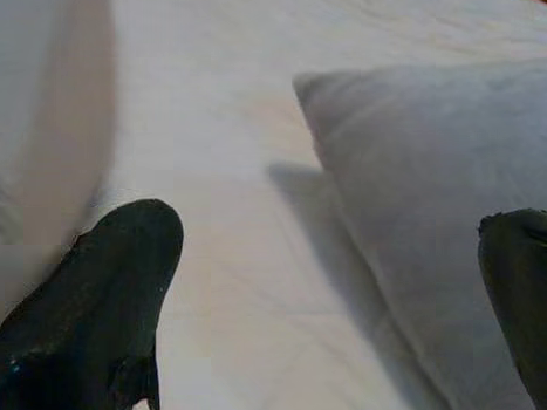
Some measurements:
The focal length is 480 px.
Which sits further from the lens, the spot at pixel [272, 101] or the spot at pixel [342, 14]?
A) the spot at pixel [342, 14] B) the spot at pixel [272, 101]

A

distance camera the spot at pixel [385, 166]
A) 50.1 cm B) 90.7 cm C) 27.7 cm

C

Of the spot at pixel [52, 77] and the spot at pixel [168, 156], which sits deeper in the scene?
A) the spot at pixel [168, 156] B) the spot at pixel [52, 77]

A

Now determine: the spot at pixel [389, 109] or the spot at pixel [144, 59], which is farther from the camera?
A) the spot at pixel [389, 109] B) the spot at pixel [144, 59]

B

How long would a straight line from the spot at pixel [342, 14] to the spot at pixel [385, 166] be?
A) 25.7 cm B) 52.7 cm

B

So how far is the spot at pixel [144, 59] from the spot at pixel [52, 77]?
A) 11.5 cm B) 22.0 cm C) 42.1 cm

B

